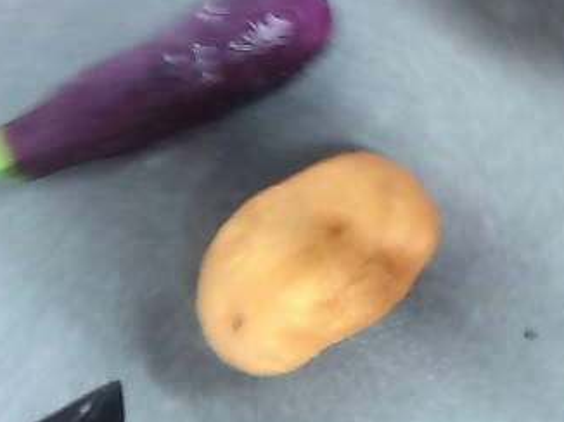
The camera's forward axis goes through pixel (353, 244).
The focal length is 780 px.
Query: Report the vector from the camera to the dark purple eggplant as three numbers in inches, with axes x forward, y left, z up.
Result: 12.1, 1.7, 3.1
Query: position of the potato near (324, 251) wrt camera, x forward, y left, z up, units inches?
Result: 10.4, 0.4, -0.1
